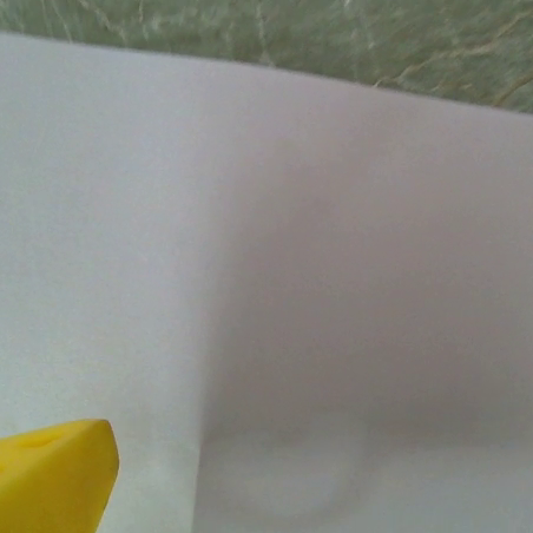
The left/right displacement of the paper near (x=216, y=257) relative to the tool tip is 2.8 cm to the left.
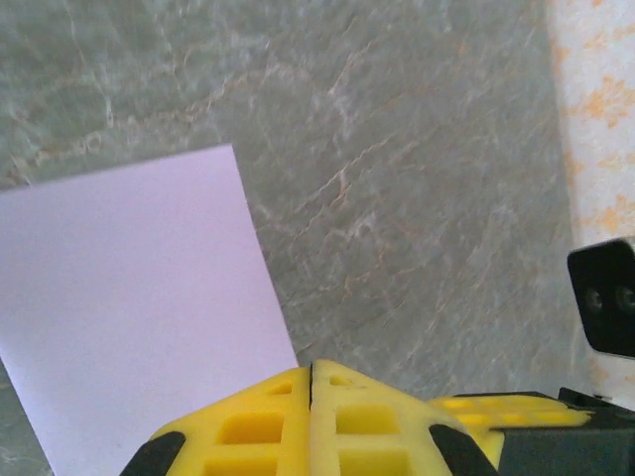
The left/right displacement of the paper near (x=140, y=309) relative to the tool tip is 6.4 cm to the left.
